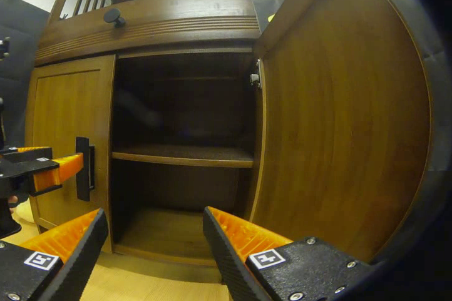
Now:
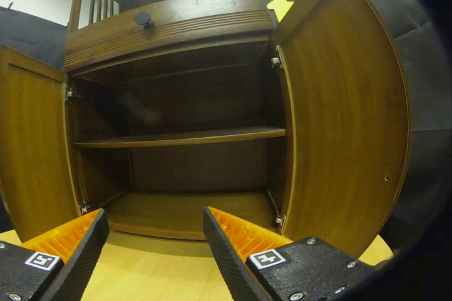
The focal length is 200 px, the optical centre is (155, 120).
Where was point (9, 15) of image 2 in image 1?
[7, 2]
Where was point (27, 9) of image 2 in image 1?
out of view
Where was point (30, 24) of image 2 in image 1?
[28, 11]
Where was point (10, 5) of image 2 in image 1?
out of view
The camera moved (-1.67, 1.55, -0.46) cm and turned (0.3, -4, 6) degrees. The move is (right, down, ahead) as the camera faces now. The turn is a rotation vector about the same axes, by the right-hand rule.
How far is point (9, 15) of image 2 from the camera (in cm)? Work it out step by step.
In image 1: (7, 2)
Lens distortion: too large to triangulate
Depth: about 101.2 cm
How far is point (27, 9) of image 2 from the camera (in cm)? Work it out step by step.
In image 1: out of view, so can't triangulate
Depth: about 116.9 cm
